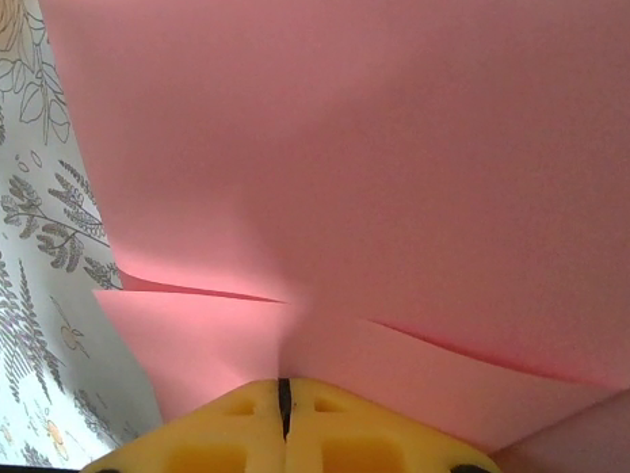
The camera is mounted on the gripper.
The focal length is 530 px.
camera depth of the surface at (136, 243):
0.111 metres
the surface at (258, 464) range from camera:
0.066 metres
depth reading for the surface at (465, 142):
0.061 metres
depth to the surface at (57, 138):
0.120 metres
